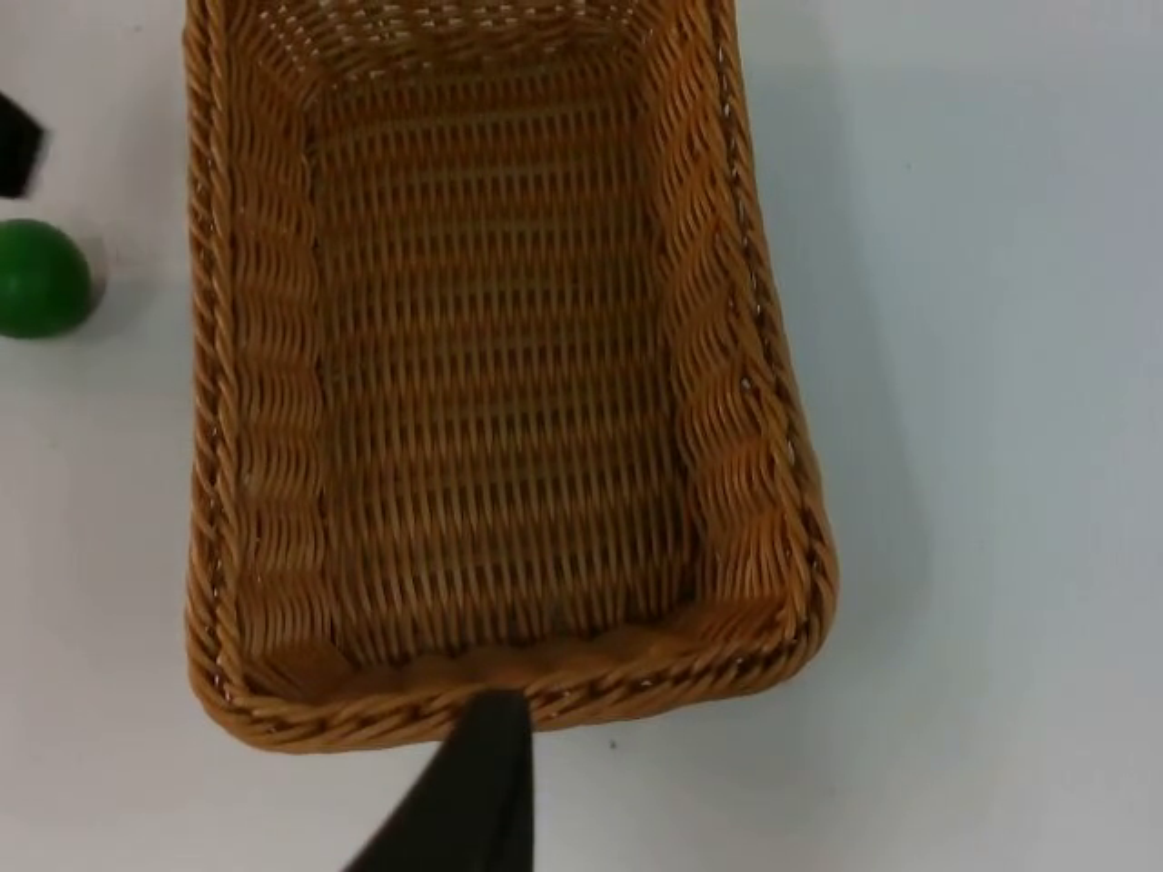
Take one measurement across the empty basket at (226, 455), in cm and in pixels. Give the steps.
Actual size ≈ 18.7 cm
Edges: (196, 376), (790, 374)
Size in pixels = √((790 − 196)² + (376 − 374)²) = 594 px
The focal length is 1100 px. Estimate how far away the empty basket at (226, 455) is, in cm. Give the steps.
Distance = focal length × actual size / size in pixels = 1100 × 18.7 / 594 = 34.6 cm
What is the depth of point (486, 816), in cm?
8.7
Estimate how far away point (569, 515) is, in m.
0.400
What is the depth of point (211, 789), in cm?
37.5
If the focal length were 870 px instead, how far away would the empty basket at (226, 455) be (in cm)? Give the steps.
Distance = focal length × actual size / size in pixels = 870 × 18.7 / 594 = 27.4 cm
